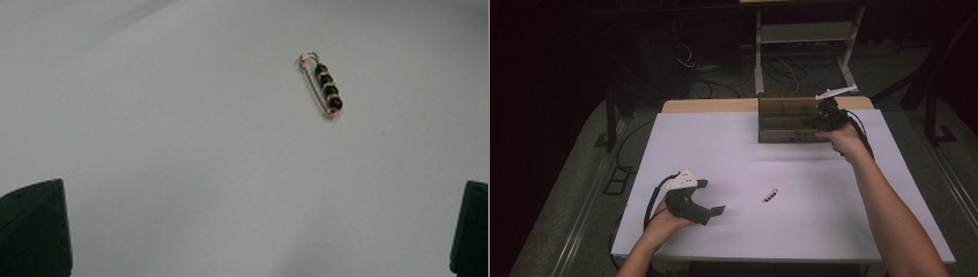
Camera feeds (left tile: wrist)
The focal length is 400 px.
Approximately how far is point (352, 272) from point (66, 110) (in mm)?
151

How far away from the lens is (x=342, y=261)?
162 millimetres

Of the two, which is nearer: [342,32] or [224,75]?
[224,75]

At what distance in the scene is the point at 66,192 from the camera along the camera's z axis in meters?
0.158

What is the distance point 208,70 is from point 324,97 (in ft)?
0.225

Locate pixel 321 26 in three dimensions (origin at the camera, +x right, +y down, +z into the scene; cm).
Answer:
(5.5, -7.9, 29.1)

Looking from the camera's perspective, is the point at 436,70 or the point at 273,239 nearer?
the point at 273,239

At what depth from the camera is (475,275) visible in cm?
8.6

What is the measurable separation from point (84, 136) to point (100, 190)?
3.3 centimetres

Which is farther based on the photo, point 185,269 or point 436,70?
point 436,70

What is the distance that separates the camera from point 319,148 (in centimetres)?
20.6

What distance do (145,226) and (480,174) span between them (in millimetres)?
177

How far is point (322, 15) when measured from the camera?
0.302 m

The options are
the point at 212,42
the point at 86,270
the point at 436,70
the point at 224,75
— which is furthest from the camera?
the point at 436,70

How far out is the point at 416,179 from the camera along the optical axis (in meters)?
0.203

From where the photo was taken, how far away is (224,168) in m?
0.184

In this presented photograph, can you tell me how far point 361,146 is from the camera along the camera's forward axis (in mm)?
212

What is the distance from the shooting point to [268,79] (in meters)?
0.237

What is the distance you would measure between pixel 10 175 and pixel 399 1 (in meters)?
0.319

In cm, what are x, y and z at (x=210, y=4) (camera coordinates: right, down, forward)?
(-2.4, -9.3, 28.4)

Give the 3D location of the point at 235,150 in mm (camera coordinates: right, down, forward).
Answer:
(-4, 6, 194)

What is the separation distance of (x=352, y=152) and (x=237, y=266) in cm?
9.2

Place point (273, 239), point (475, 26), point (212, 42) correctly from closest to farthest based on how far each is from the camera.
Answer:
point (273, 239)
point (212, 42)
point (475, 26)
